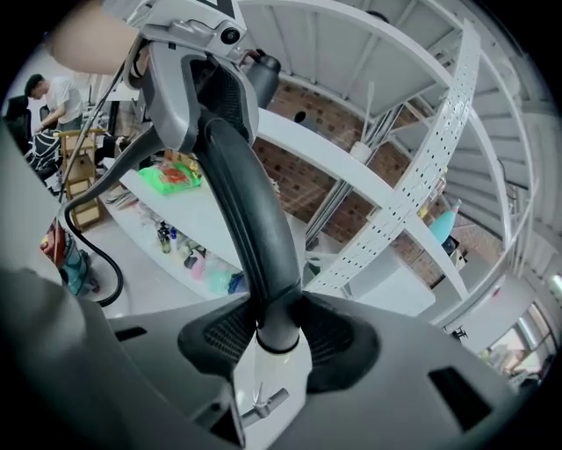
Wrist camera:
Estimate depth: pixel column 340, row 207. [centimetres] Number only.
90.9
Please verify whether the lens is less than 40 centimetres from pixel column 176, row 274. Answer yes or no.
No.
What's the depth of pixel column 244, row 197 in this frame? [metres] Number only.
0.073
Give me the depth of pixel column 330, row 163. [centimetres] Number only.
25.6
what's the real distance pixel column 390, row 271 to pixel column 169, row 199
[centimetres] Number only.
95.2
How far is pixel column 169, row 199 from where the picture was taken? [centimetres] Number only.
49.2
